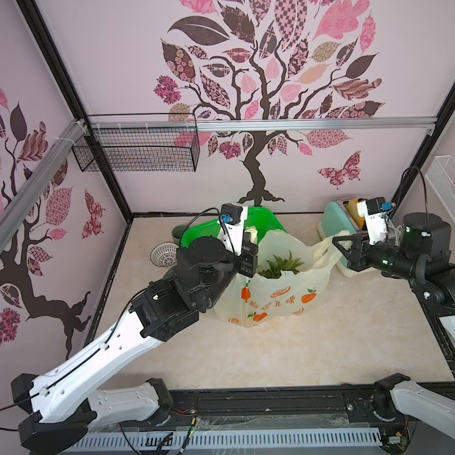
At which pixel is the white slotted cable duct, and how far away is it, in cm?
(111, 443), 70.9 cm
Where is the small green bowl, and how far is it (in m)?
(178, 231), 1.072 m
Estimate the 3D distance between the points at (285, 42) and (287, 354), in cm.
91.9
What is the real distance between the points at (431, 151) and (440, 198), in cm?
22.3
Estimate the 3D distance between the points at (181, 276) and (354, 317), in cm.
71.7
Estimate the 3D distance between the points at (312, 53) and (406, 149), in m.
0.523
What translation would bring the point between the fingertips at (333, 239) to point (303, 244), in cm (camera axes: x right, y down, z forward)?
-4.5, 1.4, 11.6
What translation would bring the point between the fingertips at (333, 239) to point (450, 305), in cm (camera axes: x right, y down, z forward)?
10.9, 10.1, -22.3
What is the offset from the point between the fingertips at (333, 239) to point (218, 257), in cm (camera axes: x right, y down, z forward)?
-24.4, 2.6, -24.3
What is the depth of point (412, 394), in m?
0.598
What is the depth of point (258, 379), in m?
0.806
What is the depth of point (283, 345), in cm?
87.0
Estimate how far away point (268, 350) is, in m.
0.863
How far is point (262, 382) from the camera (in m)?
0.802
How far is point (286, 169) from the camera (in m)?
1.105
